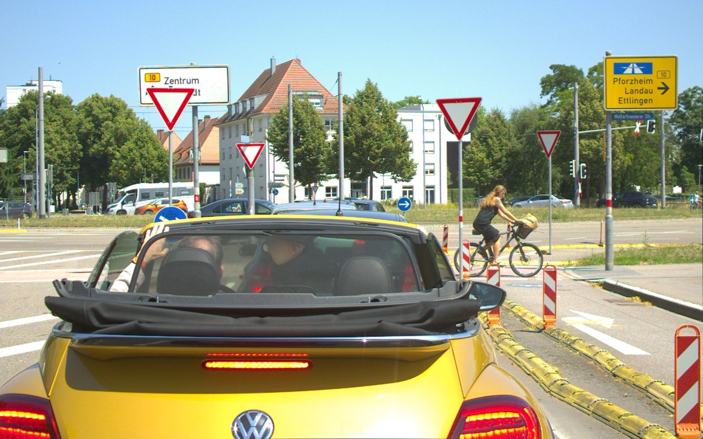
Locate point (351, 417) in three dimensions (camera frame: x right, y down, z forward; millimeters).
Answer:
(6, 544, 3397)

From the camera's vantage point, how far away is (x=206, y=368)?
11.0 feet

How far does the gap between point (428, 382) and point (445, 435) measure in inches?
6.7

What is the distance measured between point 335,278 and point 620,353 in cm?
818

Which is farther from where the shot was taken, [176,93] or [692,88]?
[692,88]

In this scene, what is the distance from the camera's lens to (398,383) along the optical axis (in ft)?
11.6

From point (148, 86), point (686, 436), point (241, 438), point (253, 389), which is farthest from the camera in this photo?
point (148, 86)

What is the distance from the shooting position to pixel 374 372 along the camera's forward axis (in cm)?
347

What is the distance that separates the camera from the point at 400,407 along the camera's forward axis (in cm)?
346

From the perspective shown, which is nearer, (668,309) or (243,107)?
(668,309)

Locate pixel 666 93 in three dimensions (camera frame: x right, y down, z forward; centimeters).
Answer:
(646, -247, 2559)

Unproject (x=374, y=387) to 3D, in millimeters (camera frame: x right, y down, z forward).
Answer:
(71, 476, 3489)

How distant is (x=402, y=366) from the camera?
133 inches

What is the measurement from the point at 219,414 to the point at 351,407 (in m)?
0.36

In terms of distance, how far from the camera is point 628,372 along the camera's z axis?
424 inches

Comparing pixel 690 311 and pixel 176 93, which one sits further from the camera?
pixel 176 93

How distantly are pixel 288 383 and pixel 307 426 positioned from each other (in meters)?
0.19

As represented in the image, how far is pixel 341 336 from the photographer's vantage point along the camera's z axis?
11.9 feet

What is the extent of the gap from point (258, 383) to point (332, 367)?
29 centimetres

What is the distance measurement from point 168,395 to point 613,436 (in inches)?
210

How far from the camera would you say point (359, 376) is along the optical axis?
11.4 feet

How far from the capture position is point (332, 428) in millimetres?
3379

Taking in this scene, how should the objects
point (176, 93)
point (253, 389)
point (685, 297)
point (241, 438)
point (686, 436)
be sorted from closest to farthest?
point (241, 438)
point (253, 389)
point (686, 436)
point (685, 297)
point (176, 93)
